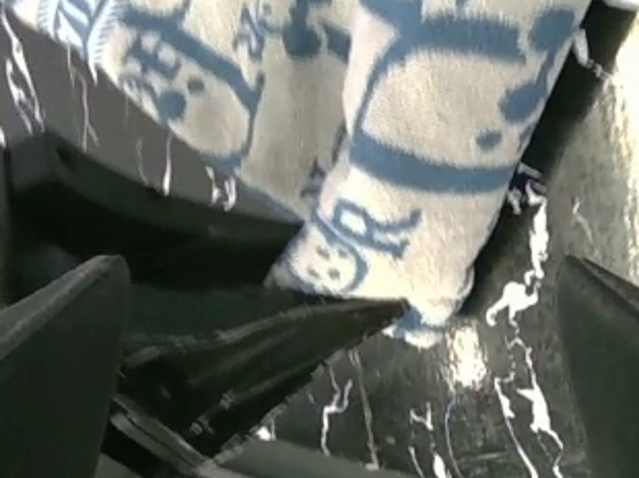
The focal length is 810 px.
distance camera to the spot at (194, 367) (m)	0.233
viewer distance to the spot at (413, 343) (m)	0.298
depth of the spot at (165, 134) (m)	0.366
